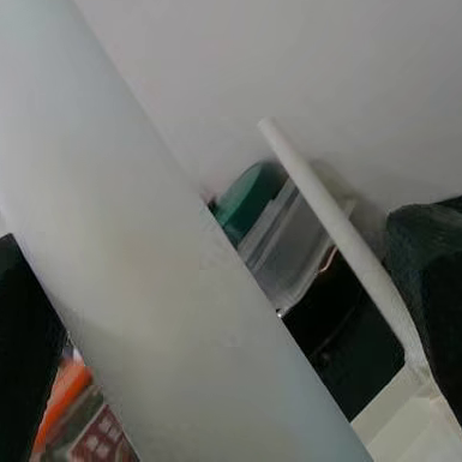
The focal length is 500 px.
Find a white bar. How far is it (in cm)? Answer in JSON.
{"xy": [190, 353], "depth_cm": 7.0}
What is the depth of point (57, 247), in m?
0.072
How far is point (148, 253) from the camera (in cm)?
7.2
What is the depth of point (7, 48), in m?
0.076
